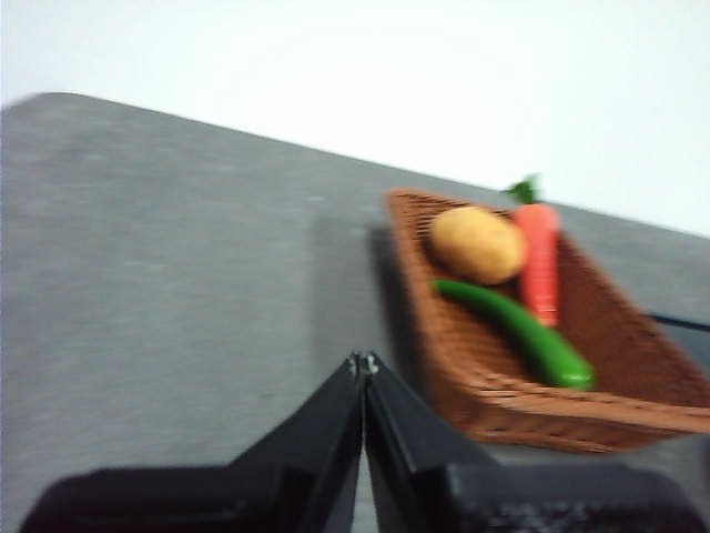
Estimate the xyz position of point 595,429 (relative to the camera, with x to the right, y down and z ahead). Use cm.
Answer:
(13.5, 9.5, 29.6)

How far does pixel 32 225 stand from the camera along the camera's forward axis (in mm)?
378

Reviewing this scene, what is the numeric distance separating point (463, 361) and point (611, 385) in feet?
0.520

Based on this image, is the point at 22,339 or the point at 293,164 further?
the point at 293,164

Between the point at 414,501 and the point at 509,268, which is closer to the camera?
the point at 414,501

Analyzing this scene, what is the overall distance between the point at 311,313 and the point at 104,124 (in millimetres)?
408

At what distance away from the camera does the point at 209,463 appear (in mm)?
247

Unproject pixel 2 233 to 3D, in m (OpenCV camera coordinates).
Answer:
(-0.256, -0.024, 0.360)

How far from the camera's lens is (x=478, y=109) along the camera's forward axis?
2.456 ft

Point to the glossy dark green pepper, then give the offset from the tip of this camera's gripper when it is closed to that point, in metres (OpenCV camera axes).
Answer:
(520, 331), offset (0.118, 0.021, 0.245)

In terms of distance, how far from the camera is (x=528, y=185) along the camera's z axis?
517mm

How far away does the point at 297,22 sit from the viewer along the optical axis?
659mm

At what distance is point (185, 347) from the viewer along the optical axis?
1.021 feet

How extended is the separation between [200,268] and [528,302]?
27.8 cm

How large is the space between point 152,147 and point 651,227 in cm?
79.4

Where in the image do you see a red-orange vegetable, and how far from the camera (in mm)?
[538,259], 460 mm

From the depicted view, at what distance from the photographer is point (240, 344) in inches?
12.84

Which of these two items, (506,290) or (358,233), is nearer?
(506,290)

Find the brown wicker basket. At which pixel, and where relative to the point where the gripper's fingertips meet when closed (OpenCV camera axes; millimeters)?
(655,379), offset (201, 50, 216)

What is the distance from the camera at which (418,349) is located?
376 millimetres
